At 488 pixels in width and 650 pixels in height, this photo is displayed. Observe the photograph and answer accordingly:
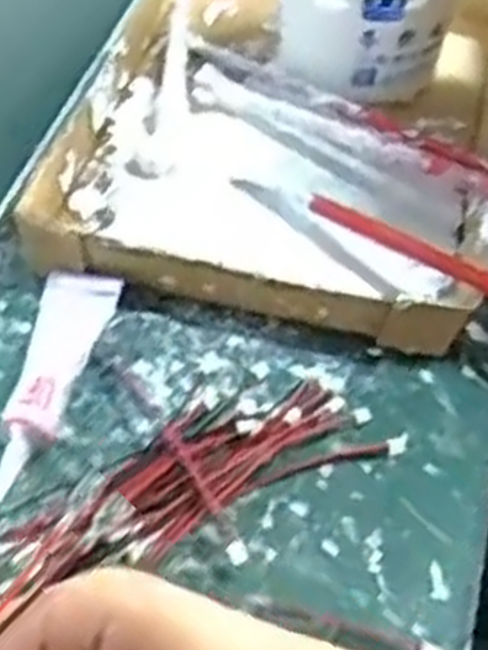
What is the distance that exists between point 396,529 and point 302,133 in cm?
25.9

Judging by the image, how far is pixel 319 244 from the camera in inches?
23.10

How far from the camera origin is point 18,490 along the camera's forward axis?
48.2 centimetres

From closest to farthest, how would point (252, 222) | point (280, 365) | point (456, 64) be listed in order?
1. point (280, 365)
2. point (252, 222)
3. point (456, 64)

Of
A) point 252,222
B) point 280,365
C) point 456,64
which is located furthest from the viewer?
point 456,64

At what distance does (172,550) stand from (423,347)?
0.16 meters

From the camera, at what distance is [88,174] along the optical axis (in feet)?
2.06

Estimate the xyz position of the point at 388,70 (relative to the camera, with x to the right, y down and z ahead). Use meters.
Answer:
(0.090, -0.158, 0.670)

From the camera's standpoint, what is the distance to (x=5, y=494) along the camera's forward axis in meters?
0.48

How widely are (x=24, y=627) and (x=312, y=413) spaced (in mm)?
255

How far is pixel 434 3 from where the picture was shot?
63.3cm

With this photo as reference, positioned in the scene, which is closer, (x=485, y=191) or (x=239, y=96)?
(x=485, y=191)

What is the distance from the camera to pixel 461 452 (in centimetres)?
51.3

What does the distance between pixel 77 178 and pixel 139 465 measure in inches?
7.99

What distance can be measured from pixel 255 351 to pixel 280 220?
9.5 cm

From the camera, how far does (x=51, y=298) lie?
55.5 cm

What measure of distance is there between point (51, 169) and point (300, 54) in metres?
0.18

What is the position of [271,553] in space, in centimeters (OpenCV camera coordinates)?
(1.2, 9.7, 47.3)

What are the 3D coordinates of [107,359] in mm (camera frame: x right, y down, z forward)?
(-67, 16, 533)

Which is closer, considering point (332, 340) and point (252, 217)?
point (332, 340)

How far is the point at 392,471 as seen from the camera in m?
0.50

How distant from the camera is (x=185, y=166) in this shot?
623 millimetres

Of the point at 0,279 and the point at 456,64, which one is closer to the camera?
the point at 0,279
